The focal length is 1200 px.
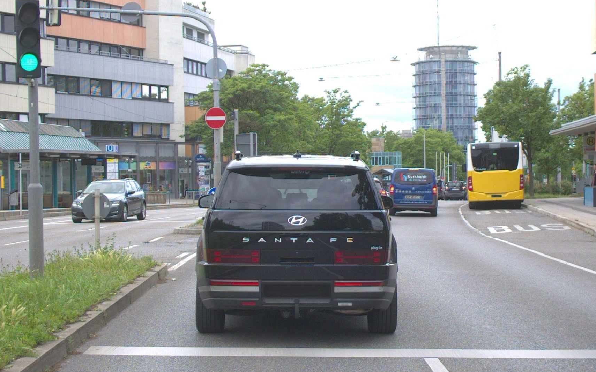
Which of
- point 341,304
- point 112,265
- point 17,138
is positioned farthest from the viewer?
point 17,138

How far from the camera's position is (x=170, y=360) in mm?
9897

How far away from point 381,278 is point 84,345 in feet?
8.54

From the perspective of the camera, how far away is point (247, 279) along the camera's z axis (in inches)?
392

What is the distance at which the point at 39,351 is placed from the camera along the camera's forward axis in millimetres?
8962

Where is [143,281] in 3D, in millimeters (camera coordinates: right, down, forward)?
(-1937, 1197, 14984)

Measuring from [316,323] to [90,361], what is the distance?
209 cm

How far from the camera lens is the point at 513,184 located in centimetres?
5413

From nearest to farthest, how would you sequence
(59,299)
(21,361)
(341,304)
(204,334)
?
(21,361) → (341,304) → (204,334) → (59,299)

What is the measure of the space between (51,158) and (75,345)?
59758 mm

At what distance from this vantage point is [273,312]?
993 centimetres

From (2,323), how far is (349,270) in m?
2.86

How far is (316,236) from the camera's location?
9.75 m

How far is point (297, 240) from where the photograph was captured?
9932 millimetres

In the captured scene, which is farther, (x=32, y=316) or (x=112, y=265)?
(x=112, y=265)

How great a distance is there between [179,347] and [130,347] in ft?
1.44

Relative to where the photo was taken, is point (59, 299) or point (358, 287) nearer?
point (358, 287)

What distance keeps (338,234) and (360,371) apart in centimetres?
120

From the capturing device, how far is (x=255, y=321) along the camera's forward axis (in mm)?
10782

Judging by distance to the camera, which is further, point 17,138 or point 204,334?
point 17,138

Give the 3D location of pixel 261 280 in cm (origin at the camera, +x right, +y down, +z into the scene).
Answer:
(-30, 79, 998)

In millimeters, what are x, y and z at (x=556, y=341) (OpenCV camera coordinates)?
(2403, 1438, 11112)

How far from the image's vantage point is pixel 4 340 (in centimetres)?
900
